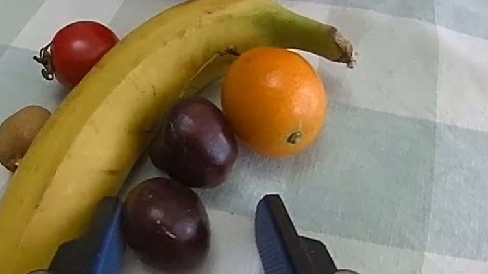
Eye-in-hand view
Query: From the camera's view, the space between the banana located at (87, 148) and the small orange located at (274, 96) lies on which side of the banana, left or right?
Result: right
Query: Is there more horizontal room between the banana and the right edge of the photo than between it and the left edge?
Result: yes
